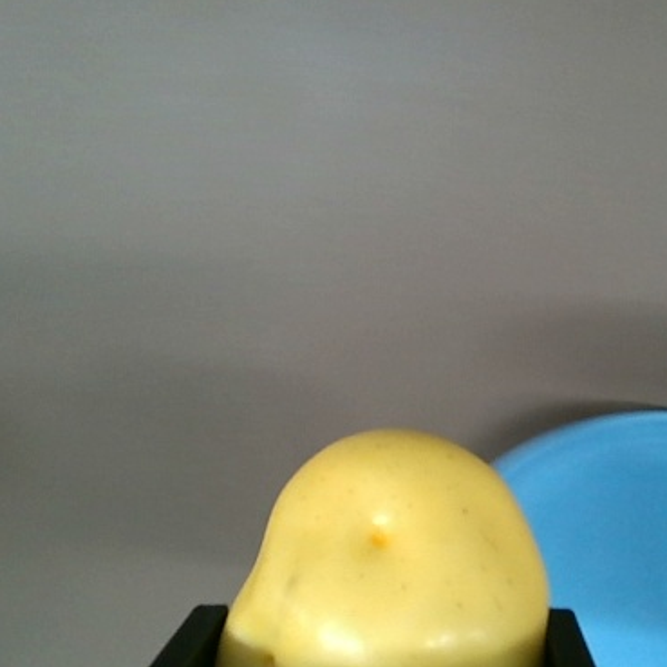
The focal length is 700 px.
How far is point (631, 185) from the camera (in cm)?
26.1
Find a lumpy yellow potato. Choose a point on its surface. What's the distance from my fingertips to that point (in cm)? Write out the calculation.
Where the fingertips would meet: at (388, 637), depth ≈ 16.4 cm
Lumpy yellow potato: at (380, 655), depth ≈ 12.7 cm
Ahead = object depth - fingertip depth = 12.7 - 16.4 = -3.7 cm
Right of the fingertips ≈ 0.1 cm
Down from the fingertips ≈ -1.0 cm
Straight-line distance = √(ahead² + right² + down²) = √((-3.7)² + 0.1² + (-1.0)²) = 3.8 cm
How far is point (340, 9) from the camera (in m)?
0.264
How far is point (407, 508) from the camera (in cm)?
13.9
